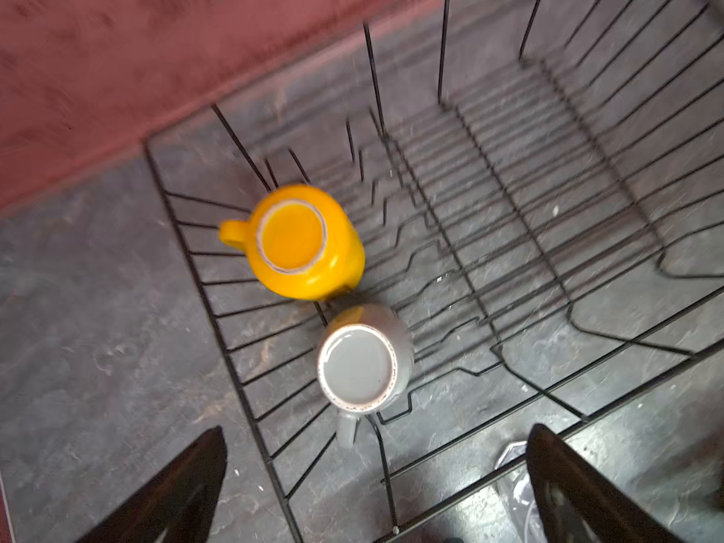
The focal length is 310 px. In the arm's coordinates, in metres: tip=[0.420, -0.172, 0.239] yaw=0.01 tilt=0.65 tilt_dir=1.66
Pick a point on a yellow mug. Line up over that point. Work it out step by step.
Yellow mug: at (298, 242)
Spot straight below the gripper: (385, 383)
Offset right in the picture ~ -0.060 m
Offset up in the picture ~ 0.088 m
Picture right, in the arm's axes = (cos(yaw), sin(yaw)) = (cos(0.01), sin(0.01)) = (1.000, 0.010)
Picture up, in the arm's axes = (-sin(yaw), cos(yaw)) = (-0.010, 1.000)
Move = offset right * picture right + offset up * picture up = -0.060 * (1.000, 0.010) + 0.088 * (-0.010, 1.000) = (-0.061, 0.087) m
Target = tip + move = (0.420, -0.172) + (-0.061, 0.087) = (0.359, -0.085) m
Distance to move = sqrt((-0.061)**2 + 0.087**2) = 0.106 m
Lined up to begin with (within 0.02 m)? 0.106 >= 0.02, so no
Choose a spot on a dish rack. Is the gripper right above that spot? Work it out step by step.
Dish rack: at (585, 182)
Spot straight below the gripper: (385, 383)
Offset right in the picture ~ 0.221 m
Offset up in the picture ~ 0.181 m
Picture right, in the arm's axes = (cos(yaw), sin(yaw)) = (cos(0.01), sin(0.01)) = (1.000, 0.010)
Picture up, in the arm's axes = (-sin(yaw), cos(yaw)) = (-0.010, 1.000)
Move = offset right * picture right + offset up * picture up = 0.221 * (1.000, 0.010) + 0.181 * (-0.010, 1.000) = (0.219, 0.183) m
Target = tip + move = (0.420, -0.172) + (0.219, 0.183) = (0.639, 0.011) m
Distance to move = sqrt(0.219**2 + 0.183**2) = 0.285 m
Lined up (within 0.02 m)? 0.285 >= 0.02, so no
